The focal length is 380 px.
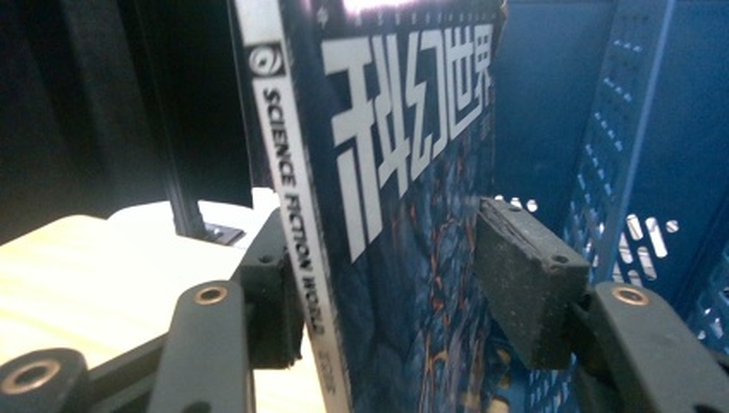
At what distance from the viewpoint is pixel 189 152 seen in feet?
4.753

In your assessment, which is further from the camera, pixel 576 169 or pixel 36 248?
pixel 36 248

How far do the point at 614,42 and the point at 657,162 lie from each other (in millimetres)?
79

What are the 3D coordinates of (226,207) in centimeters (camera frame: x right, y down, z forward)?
(-67.3, 0.7, 182.3)

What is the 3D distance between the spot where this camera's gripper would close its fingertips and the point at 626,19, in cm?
16.0

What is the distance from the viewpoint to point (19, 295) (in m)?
0.383

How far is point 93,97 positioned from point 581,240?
1.550 m

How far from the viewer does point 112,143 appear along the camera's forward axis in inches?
53.11

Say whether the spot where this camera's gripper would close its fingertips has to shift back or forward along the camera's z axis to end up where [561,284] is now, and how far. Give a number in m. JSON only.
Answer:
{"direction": "back", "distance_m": 0.040}

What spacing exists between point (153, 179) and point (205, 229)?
11.55 inches

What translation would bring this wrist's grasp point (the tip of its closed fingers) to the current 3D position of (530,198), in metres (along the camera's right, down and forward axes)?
(0.104, -0.011, 0.141)

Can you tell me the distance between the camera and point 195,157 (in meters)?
1.456

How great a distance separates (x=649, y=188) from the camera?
0.740 feet

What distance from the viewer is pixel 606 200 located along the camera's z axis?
0.510 feet

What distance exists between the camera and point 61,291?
385 millimetres

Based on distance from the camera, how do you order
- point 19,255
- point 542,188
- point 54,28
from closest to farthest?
point 542,188 → point 19,255 → point 54,28

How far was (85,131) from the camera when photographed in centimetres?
127.7

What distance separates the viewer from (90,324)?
344mm

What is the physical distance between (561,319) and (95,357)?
1.215ft

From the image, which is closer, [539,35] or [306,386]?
[539,35]

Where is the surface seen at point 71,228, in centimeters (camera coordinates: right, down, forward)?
(-39.8, 3.0, 50.5)

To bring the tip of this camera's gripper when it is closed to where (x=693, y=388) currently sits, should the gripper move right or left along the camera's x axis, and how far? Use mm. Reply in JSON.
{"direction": "right", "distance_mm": 34}

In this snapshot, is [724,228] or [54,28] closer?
[724,228]

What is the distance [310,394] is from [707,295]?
264 mm

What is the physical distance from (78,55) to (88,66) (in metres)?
0.038

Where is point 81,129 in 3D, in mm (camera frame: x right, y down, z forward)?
(-962, -259, 1264)

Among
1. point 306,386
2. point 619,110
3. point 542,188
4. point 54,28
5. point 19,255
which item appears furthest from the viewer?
point 54,28
